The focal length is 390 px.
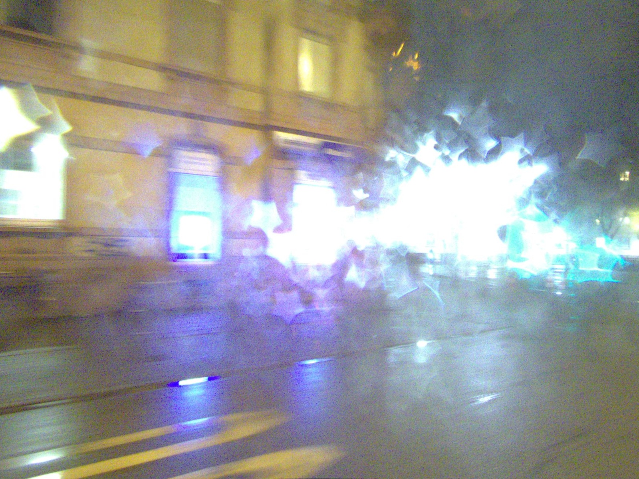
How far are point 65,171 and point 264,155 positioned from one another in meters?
4.55

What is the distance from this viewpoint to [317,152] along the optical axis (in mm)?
11090

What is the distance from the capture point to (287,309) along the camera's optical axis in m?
8.93

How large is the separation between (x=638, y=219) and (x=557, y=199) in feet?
146

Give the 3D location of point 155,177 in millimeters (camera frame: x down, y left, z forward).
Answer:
(-1388, 3855, 9274)

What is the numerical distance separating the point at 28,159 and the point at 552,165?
62221 millimetres

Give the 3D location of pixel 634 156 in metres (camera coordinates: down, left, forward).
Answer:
(-3.70, -14.67, 18.20)

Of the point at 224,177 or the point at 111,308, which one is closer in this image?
the point at 111,308

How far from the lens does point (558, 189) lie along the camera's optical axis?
56.1 metres

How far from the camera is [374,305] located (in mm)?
9574

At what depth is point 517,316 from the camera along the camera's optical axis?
8767 millimetres

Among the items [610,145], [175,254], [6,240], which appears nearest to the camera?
[6,240]

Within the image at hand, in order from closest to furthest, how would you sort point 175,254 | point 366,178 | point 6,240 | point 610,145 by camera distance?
point 6,240, point 175,254, point 366,178, point 610,145

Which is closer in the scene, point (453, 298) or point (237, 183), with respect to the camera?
point (237, 183)

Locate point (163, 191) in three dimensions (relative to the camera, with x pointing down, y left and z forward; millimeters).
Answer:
(-1100, 3674, 9324)

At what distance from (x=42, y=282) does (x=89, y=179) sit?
2265 mm

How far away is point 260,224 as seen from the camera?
10462 millimetres

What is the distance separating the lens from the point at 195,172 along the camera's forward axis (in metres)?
10.3

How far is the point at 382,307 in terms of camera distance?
9479mm

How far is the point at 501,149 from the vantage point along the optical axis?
8.69 metres

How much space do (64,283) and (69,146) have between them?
109 inches

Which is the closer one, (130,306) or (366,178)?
(130,306)

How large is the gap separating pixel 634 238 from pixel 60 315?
20947 mm
